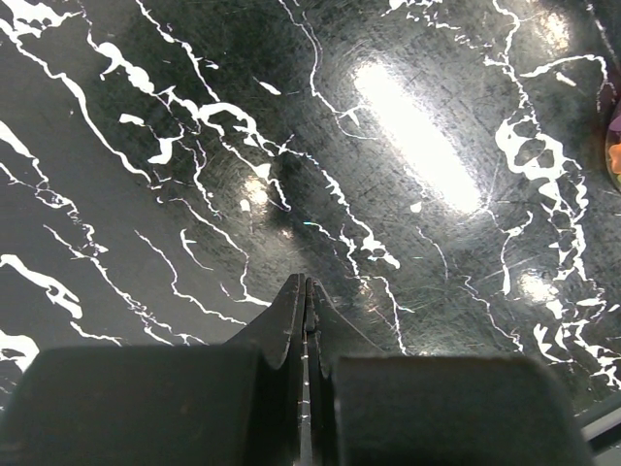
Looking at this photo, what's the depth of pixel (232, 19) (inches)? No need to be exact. Depth: 7 inches.
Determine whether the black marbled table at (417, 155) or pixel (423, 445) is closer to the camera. That would be pixel (423, 445).
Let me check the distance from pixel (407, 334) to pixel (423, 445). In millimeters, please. Roughly 212 millimeters in a straight line.
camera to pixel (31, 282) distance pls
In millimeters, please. Pixel (31, 282) sits about 214 millimeters away.
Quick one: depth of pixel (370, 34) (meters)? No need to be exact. 0.17 meters or so.
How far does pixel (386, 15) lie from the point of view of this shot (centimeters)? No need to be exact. The camera is 17 centimeters from pixel (386, 15).
